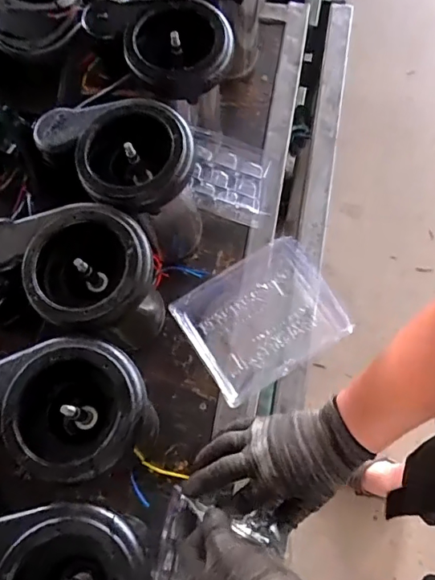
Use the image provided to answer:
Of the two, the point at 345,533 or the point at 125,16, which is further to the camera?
the point at 345,533

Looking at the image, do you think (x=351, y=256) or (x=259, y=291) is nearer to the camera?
(x=259, y=291)

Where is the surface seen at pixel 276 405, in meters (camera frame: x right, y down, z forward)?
(0.069, 0.135, 0.571)

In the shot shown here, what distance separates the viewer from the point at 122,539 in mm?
384

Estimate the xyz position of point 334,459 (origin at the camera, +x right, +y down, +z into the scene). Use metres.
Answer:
(0.117, 0.171, 0.489)

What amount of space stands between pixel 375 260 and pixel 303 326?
0.970m

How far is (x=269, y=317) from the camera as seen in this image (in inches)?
24.35

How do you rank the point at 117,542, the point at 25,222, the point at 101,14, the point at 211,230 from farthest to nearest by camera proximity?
the point at 211,230 → the point at 101,14 → the point at 25,222 → the point at 117,542

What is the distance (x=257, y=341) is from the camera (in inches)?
23.89

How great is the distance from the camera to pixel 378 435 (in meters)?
0.470

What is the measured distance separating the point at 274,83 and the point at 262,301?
348 mm

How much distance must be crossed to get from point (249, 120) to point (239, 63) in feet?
0.312

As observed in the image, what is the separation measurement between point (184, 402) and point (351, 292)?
1.019 meters

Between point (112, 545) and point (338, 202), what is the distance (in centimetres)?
134.5

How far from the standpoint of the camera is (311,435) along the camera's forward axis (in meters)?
0.499

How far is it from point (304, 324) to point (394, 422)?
18.2 centimetres

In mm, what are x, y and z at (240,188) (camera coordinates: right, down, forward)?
(27, -122, 589)

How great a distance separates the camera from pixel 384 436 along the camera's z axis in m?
0.468

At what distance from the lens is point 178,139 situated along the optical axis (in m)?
0.481

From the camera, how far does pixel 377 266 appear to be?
1.493 m

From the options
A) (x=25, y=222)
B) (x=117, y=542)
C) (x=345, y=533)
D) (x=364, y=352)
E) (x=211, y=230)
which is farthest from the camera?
(x=364, y=352)

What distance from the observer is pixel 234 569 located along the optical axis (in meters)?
0.402
